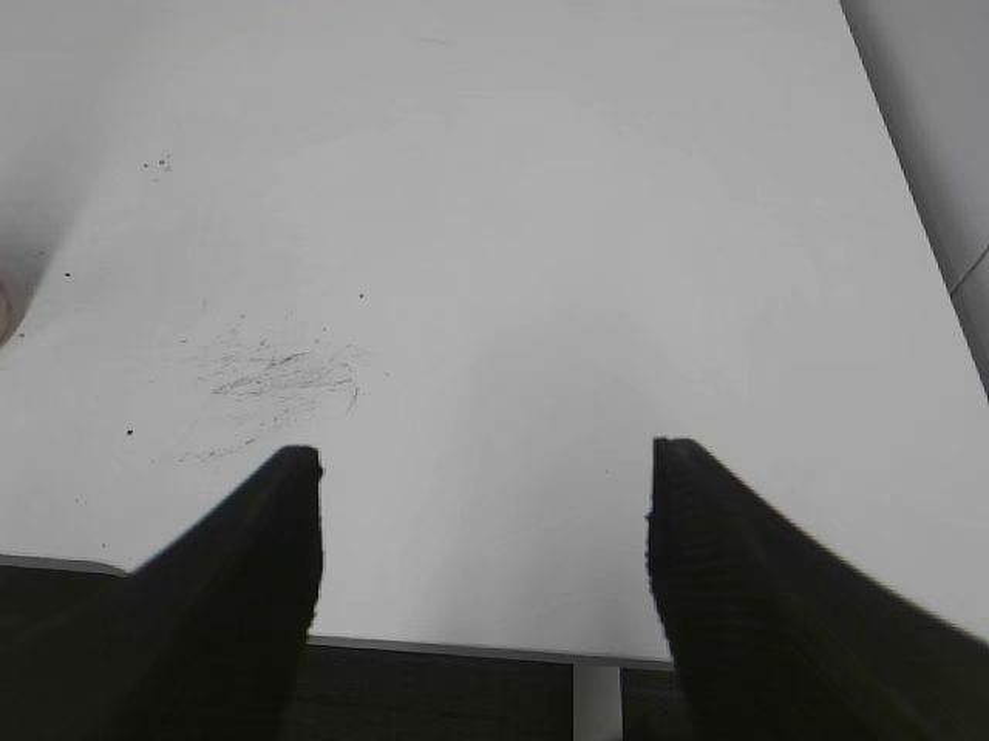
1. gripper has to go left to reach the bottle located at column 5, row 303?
yes
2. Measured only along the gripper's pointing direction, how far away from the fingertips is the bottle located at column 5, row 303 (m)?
about 0.283 meters
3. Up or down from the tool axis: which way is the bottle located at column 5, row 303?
down
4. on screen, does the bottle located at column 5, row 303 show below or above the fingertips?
above
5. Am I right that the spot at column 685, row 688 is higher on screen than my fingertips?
no
